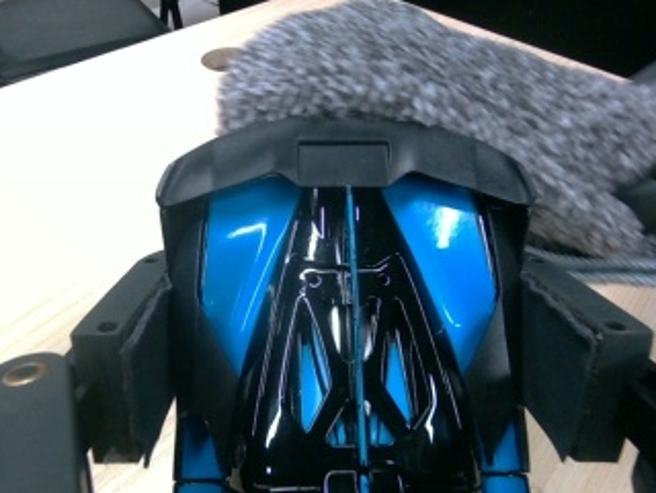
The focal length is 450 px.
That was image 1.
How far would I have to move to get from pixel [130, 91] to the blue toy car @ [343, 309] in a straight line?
35.3 cm

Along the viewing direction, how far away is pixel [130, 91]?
35.6 cm

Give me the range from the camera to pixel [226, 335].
7.8 cm

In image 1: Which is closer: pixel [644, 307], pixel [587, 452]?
pixel [587, 452]

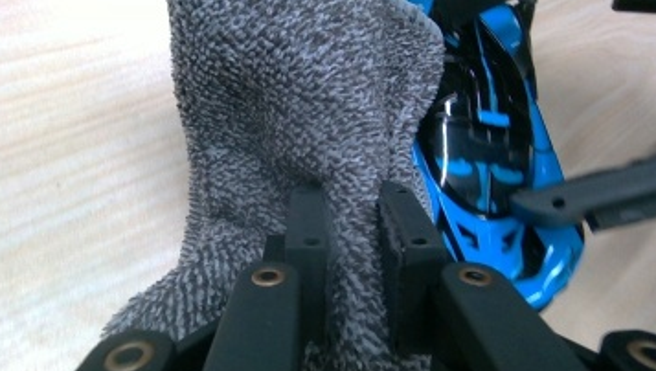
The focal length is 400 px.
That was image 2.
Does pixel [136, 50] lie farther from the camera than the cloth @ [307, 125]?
yes

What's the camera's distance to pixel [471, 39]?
16.0 cm

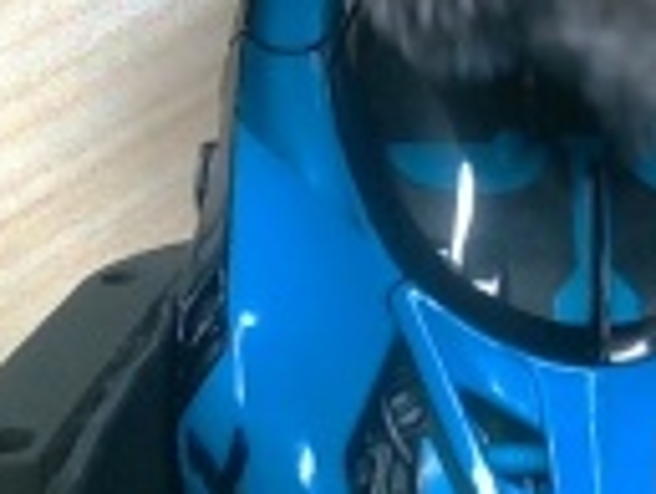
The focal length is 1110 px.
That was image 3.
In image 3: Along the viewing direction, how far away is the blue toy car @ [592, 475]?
7.2 cm

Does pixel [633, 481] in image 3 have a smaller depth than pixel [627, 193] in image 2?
yes

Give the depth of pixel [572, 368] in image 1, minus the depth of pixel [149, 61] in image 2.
-8.7 cm

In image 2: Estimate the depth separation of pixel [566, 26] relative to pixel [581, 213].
12.7 cm

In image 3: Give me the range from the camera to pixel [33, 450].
6.6 cm

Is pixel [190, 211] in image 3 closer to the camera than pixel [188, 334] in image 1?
no

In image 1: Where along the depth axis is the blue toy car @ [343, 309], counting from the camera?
7.8 cm

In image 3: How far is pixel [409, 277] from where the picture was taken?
8.0 cm

